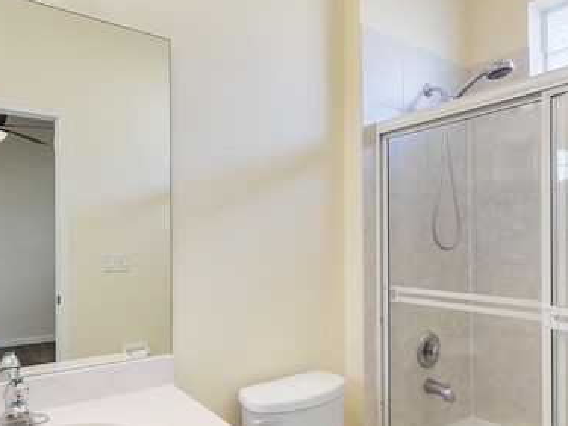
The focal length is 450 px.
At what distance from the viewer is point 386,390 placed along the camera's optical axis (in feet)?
6.34

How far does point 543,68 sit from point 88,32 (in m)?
2.10

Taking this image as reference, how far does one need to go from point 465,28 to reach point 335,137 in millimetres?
1135

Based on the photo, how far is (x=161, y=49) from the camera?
4.88ft

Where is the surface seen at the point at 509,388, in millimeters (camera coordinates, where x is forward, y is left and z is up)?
(2093, -1096, -854)

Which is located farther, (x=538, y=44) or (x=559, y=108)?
(x=538, y=44)

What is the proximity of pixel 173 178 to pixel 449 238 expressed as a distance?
1.37 m

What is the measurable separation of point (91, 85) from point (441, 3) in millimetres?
1818

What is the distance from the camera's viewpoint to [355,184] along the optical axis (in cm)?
194

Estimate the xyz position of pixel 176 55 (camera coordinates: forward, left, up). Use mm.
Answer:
(1529, 356, 521)

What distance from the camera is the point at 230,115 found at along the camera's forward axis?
64.4 inches

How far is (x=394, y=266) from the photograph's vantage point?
6.51ft

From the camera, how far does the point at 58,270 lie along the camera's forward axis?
132 centimetres

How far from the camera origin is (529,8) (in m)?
2.23

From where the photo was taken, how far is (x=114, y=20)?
4.65ft

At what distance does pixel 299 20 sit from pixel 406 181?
828 mm

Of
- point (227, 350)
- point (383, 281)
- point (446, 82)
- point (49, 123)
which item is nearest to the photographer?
point (49, 123)

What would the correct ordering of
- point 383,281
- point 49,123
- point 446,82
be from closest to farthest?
point 49,123 → point 383,281 → point 446,82

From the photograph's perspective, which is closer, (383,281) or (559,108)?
(559,108)

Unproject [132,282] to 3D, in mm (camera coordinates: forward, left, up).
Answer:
(1412, 476, -222)

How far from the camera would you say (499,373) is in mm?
2137

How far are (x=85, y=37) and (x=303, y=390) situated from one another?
133cm

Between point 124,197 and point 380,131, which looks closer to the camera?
point 124,197
